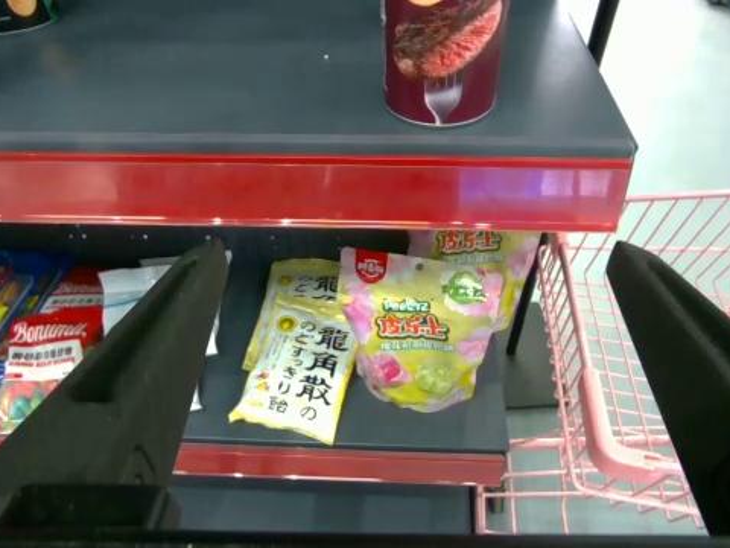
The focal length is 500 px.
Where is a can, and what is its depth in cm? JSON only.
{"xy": [444, 32], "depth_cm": 24.1}
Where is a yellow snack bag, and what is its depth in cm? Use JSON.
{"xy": [420, 303], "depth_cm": 52.2}
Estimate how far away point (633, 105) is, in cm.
206.5
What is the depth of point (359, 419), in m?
0.612
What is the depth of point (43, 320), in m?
0.674
